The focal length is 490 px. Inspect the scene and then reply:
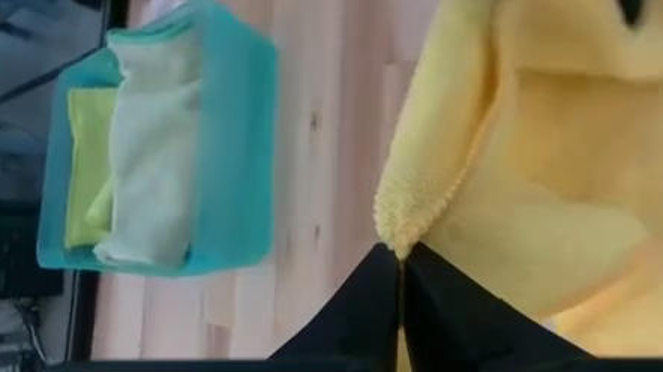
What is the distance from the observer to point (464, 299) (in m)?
0.07

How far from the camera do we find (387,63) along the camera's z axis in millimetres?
297

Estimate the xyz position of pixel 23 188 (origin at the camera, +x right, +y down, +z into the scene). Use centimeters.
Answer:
(-176.6, 1.2, 283.9)

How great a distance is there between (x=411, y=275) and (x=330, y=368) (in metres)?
0.06

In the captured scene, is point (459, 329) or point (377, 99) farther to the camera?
point (377, 99)

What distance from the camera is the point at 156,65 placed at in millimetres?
355

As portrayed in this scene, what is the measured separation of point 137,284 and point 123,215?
4.76 inches

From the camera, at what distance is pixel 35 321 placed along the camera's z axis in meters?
2.66

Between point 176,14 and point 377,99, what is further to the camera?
point 176,14

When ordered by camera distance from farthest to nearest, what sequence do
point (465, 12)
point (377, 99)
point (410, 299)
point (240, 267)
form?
point (240, 267)
point (377, 99)
point (465, 12)
point (410, 299)

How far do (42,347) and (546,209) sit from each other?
2.99 meters

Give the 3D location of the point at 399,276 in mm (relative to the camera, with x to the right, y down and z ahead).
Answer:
(12, 16, 88)

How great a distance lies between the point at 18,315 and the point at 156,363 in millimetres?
3167

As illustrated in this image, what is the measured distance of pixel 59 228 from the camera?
0.45 m

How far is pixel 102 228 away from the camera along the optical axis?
1.268 feet

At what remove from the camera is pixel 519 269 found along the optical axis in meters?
0.15

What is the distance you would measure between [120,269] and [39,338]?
108.26 inches

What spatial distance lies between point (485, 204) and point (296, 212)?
0.20 meters

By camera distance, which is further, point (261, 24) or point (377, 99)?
point (261, 24)

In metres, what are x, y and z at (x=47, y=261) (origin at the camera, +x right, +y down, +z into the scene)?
(-0.255, 0.068, 0.446)

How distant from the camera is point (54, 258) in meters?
0.44

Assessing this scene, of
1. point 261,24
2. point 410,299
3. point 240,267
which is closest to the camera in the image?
point 410,299

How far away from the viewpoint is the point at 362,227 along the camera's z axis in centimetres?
29.5
